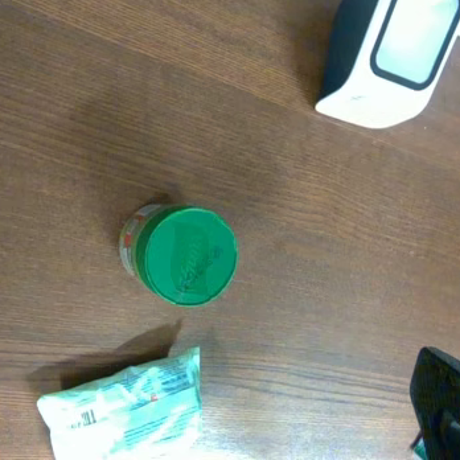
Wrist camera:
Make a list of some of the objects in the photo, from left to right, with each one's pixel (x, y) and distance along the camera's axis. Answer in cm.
- white teal plastic packet: [151, 410]; 32.8 cm
- jar with green lid: [184, 254]; 27.9 cm

